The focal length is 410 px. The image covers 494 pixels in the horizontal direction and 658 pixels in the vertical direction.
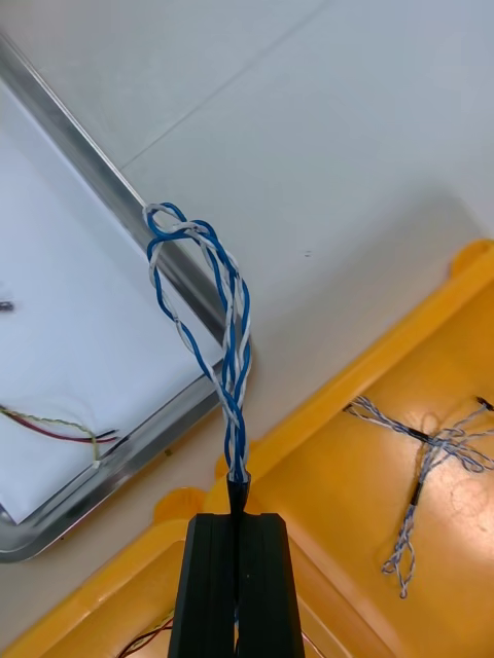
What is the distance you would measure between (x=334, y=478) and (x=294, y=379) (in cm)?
8.7

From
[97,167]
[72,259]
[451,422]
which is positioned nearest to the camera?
[97,167]

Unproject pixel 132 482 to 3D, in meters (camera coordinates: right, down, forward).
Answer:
(-0.084, 0.123, 0.322)

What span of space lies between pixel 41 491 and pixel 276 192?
0.298 metres

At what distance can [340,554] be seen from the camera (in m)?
0.332

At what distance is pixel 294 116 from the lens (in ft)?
1.019

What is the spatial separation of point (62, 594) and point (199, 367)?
0.218m

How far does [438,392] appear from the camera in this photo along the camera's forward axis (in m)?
0.326

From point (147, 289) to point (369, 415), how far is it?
201mm

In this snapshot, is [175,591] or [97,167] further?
[175,591]

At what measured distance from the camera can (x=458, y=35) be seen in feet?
1.024

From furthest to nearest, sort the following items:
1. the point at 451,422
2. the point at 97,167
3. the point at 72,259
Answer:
the point at 451,422 > the point at 72,259 > the point at 97,167

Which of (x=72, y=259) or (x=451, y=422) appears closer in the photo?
(x=72, y=259)

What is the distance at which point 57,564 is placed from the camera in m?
0.324

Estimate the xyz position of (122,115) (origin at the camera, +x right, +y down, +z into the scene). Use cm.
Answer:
(-8.7, -16.1, 30.5)

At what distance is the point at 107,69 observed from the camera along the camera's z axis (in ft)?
0.991

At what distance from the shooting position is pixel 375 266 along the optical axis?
0.321 meters

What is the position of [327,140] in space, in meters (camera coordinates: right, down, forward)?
(0.069, -0.146, 0.313)

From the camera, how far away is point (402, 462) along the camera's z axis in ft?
1.079

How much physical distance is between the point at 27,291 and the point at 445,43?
37.5cm

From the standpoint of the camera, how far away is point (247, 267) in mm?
317

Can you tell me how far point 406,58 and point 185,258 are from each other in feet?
0.759

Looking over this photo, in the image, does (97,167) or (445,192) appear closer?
(97,167)
